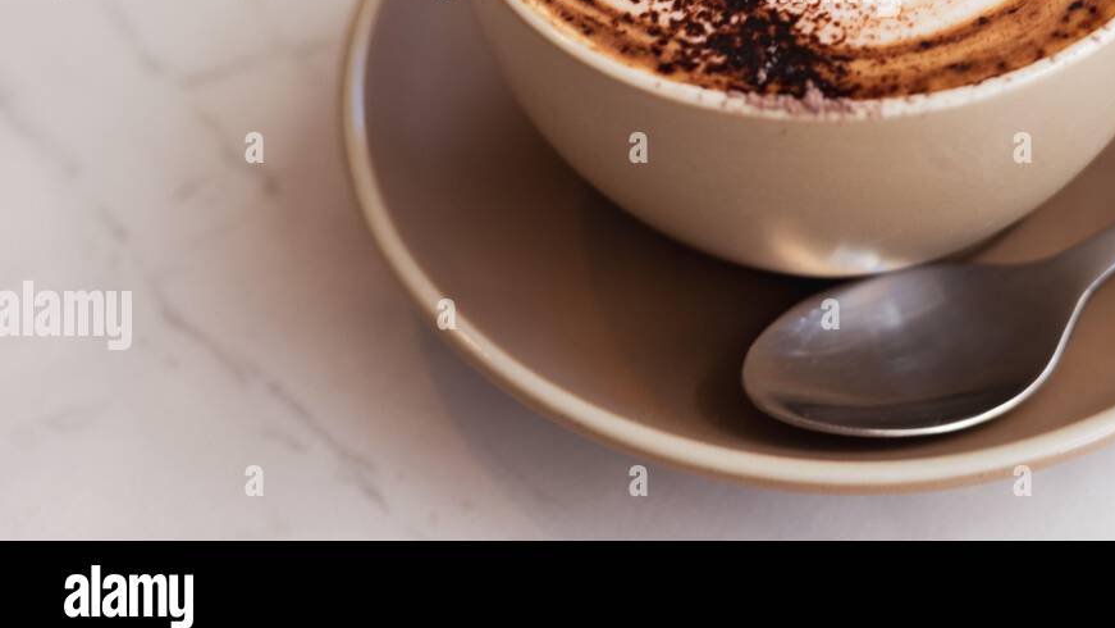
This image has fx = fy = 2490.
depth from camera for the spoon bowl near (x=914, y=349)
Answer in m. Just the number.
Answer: 0.338
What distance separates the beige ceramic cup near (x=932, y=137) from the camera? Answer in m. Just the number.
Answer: 0.315
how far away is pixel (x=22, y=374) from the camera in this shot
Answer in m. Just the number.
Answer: 0.355
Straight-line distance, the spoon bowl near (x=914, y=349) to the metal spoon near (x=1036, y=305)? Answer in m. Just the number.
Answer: 0.018
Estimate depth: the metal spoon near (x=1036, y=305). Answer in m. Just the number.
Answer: 0.342
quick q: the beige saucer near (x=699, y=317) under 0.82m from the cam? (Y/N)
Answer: Y
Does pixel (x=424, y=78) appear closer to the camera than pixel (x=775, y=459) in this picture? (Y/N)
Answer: N
